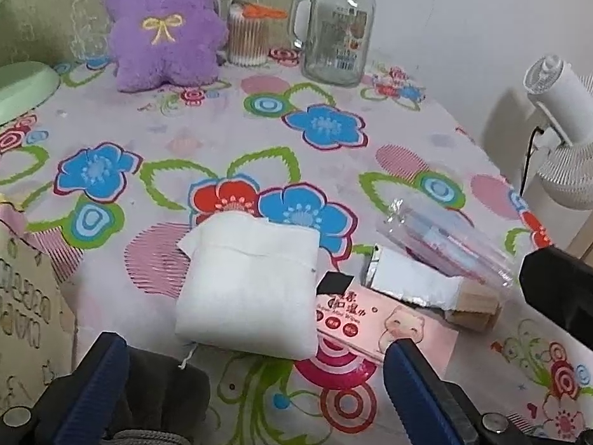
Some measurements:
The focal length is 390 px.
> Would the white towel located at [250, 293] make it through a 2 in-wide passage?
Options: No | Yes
No
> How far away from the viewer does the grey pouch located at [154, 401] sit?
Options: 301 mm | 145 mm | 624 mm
145 mm
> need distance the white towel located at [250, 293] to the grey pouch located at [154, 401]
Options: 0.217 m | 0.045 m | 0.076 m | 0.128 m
0.076 m
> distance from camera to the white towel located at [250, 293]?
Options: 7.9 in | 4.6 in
7.9 in
